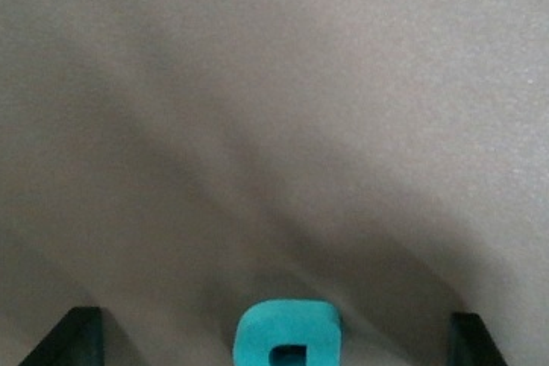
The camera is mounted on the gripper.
Relative to the gripper, how far over to the left or right is the blue letter at (287, 339)?
4 millimetres to the right
Which one, up or down in the camera frame, makes the tool point straight at the blue letter at (287, 339)?
Options: down | up
up
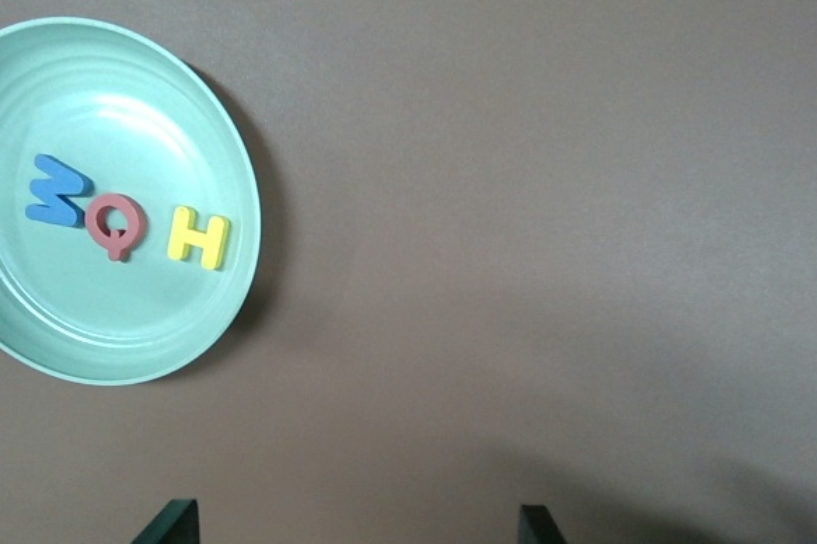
Relative to the gripper, how far over to the left or right is the mint green plate at (83, 91)?
Options: 167 millimetres to the left | 167 millimetres to the right
167 millimetres to the left
Which one, up or down in the camera frame, makes the tool point straight at the mint green plate at (83, 91)?
Options: down | up
up
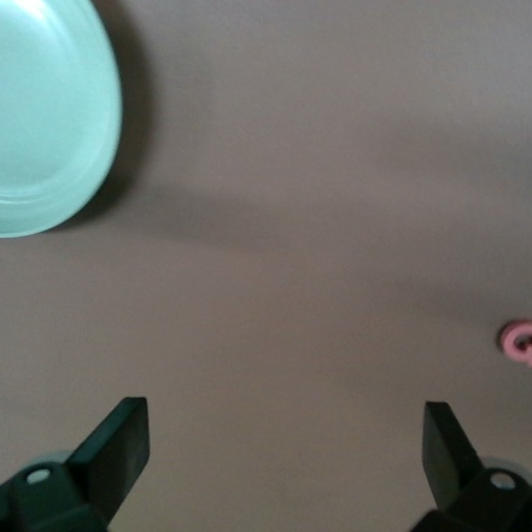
Relative to the gripper, how far over to the left or right is the mint green plate at (18, 157)?
Options: 192 millimetres to the right | 192 millimetres to the left
192 millimetres to the left
Which one, up or down in the camera frame, makes the tool point straight at the mint green plate at (18, 157)?
Options: up | down
up
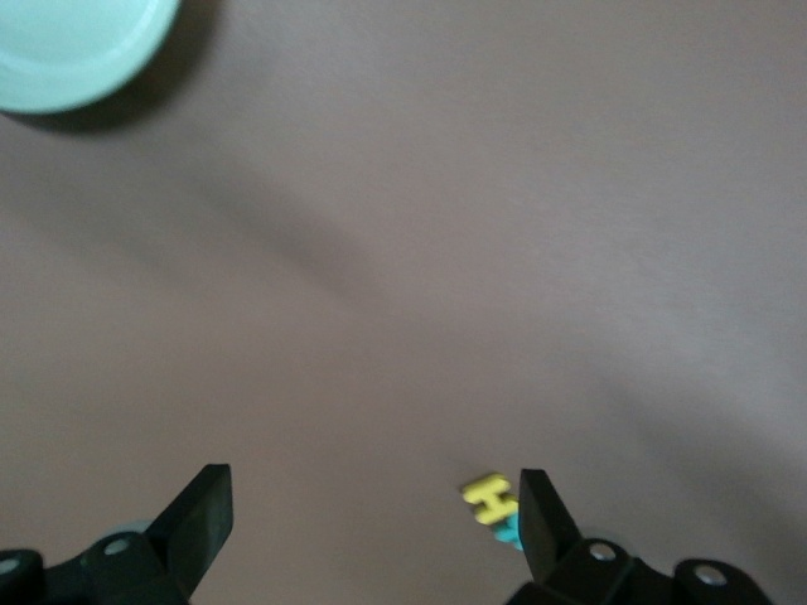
Relative to the gripper, how far over to the left or right is the mint green plate at (68, 51)?
Options: 188 millimetres to the right | 188 millimetres to the left
188 millimetres to the left
Which one, up or down in the camera frame, makes the tool point straight at the mint green plate at (68, 51)?
Options: down | up
up
